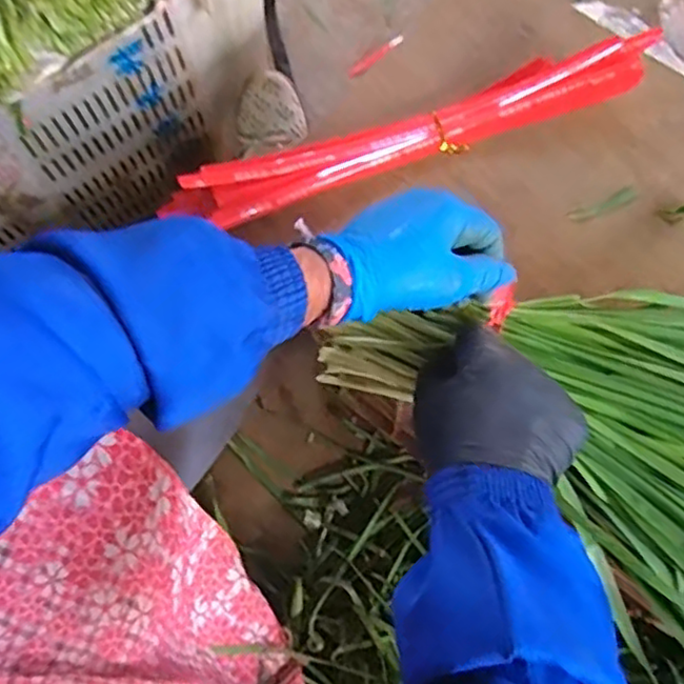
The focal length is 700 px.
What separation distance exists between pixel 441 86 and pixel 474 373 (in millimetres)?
315

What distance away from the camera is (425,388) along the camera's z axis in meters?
0.400

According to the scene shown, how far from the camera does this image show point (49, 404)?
0.263 m

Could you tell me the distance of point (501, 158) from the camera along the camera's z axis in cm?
54.8

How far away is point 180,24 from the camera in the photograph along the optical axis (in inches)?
25.25

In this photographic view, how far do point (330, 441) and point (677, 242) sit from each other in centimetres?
42.3

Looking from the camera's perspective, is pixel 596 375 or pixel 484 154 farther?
pixel 484 154

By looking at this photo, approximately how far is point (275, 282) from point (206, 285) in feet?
0.120

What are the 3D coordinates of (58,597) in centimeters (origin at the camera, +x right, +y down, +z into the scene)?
(-17.1, 15.4, 41.9)

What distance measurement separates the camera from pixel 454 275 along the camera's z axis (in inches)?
15.13

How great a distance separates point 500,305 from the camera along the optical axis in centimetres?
44.3

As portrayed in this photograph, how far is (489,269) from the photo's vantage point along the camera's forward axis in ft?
1.341

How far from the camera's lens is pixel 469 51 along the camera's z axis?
1.942 ft

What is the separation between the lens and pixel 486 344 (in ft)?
1.282

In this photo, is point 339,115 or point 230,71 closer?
point 339,115

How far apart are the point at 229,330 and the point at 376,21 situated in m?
0.795

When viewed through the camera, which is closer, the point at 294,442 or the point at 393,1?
the point at 294,442

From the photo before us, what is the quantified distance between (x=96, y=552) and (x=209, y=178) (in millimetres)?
268

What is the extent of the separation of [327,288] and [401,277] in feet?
0.141

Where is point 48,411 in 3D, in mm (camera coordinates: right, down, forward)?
(-111, 26, 263)

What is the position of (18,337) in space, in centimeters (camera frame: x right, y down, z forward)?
(-11.7, -0.2, 25.3)

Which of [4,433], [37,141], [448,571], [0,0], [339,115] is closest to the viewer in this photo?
[4,433]

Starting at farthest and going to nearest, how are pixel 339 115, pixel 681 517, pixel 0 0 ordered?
pixel 339 115
pixel 0 0
pixel 681 517
